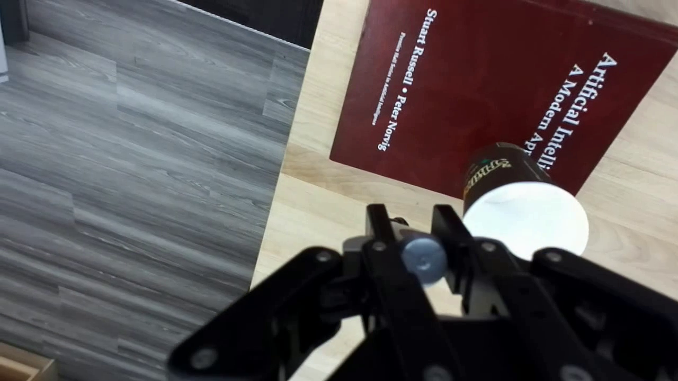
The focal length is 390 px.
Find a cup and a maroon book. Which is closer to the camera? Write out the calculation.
Cup: at (523, 212), depth ≈ 27.9 cm
Maroon book: at (528, 73), depth ≈ 33.0 cm
Compare the depths: 27.9 < 33.0
Answer: cup
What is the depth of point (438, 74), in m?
0.344
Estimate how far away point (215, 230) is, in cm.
171.6
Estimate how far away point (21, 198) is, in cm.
181.0
